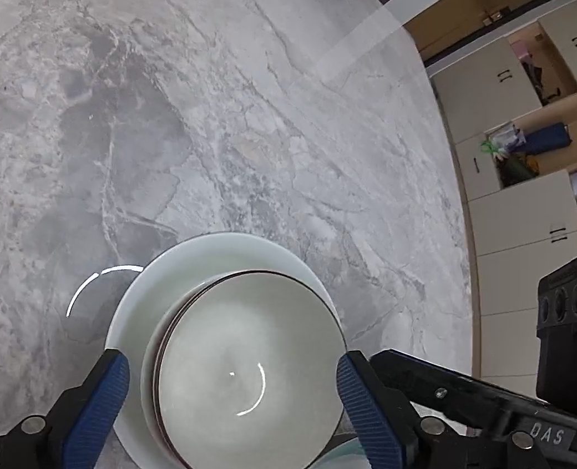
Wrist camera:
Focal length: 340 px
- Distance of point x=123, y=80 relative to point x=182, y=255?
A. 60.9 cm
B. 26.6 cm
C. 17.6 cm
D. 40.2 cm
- C. 17.6 cm
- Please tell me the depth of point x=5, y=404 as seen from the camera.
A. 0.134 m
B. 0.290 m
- A. 0.134 m
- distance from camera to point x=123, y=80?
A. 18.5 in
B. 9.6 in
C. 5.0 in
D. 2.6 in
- B. 9.6 in
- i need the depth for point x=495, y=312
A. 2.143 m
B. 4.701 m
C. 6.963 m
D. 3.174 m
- A. 2.143 m
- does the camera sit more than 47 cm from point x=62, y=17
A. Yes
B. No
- B. No
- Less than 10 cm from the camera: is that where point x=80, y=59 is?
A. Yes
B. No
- B. No
